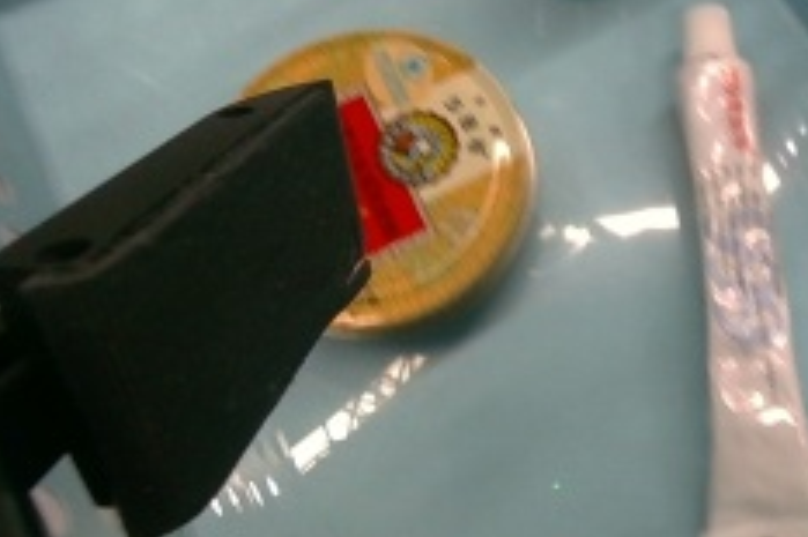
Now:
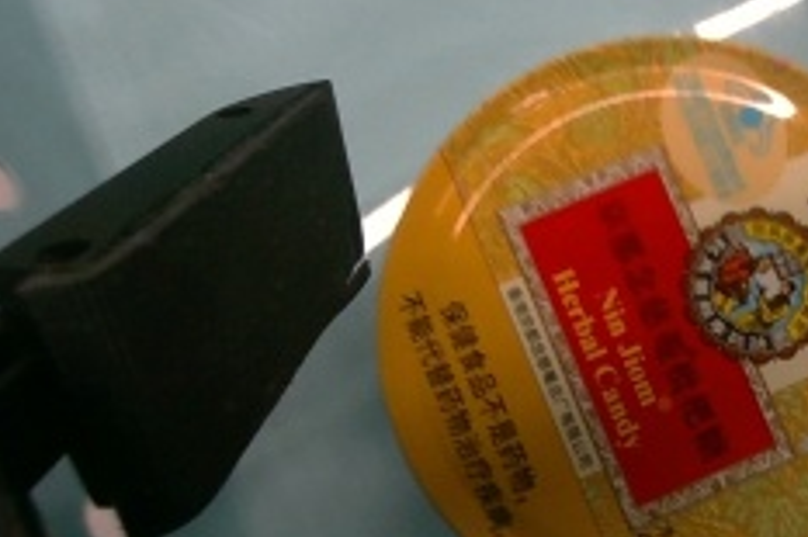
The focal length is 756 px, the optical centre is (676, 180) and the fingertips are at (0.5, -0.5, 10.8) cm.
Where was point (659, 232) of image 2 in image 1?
[363, 126]
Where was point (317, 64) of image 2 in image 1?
[180, 93]
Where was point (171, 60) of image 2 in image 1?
[93, 92]
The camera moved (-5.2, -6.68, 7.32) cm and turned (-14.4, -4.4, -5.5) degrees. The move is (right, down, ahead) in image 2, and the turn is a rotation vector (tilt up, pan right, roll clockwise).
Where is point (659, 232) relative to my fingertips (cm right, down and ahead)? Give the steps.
Match in image 1: (363, 126)
Lens distortion: small
With the camera's turn undone = (363, 126) rotated by (14.4, 4.4, 5.5) degrees = (430, -97)
Shift in y = -97 - 232 = -329 px
Pixels from centre = -97 - 180 = -277 px
Depth = (focal length * move down - pixels from centre * move ahead) / shift = (756 * (-6.68) - (-277) * 7.32) / (-329) = (-5050.08 - (-2027.64)) / (-329) = -3022.44 / (-329) = 9.2 cm
Right of the camera = (x - centre x) * depth / focal length = (659 - 676) * 9.2 / 756 = -0.2 cm
Down from the camera = (y - centre y) * depth / focal length = (232 - 180) * 9.2 / 756 = 0.6 cm
From the fingertips = (right, down, depth) - fingertips = (-0.2, 0.6, 9.2) - (0.5, -0.5, 10.8) = (-0.7, 1.1, -1.6) cm
If I closed now, would that point be between the fingertips? yes
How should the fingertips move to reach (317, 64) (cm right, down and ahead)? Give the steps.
Match in image 1: (180, 93)
Lens distortion: small
With the camera's turn undone = (180, 93) rotated by (14.4, 4.4, 5.5) degrees = (248, -147)
Shift in y = -147 - 64 = -211 px
Pixels from centre = -147 - 180 = -327 px
Depth = (focal length * move down - pixels from centre * move ahead) / shift = (756 * (-6.68) - (-327) * 7.32) / (-211) = (-5050.08 - (-2393.64)) / (-211) = -2656.44 / (-211) = 12.6 cm
Right of the camera = (x - centre x) * depth / focal length = (317 - 676) * 12.6 / 756 = -6.0 cm
Down from the camera = (y - centre y) * depth / focal length = (64 - 180) * 12.6 / 756 = -1.9 cm
From the fingertips = (right, down, depth) - fingertips = (-6.0, -1.9, 12.6) - (0.5, -0.5, 10.8) = (-6.5, -1.4, 1.8) cm
If I closed now, would that point be between the fingertips? no
